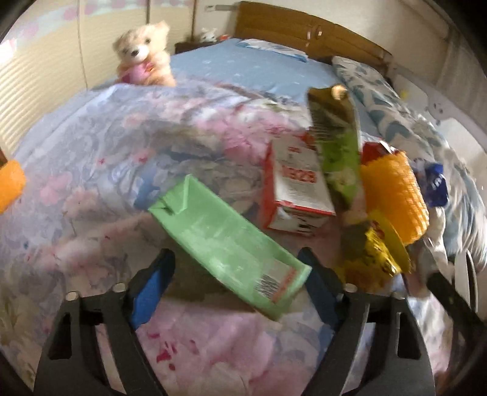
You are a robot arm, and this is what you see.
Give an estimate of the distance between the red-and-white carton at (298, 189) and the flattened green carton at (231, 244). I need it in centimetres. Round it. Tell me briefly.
About 7cm, straight-line.
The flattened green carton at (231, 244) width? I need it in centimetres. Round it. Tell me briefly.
Just about 3cm.
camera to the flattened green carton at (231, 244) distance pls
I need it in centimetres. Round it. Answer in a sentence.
I'd estimate 9cm.
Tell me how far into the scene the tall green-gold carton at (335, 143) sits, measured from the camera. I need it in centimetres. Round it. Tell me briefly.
Depth: 14cm.
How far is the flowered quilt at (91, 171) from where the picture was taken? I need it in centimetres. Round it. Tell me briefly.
Close to 16cm.
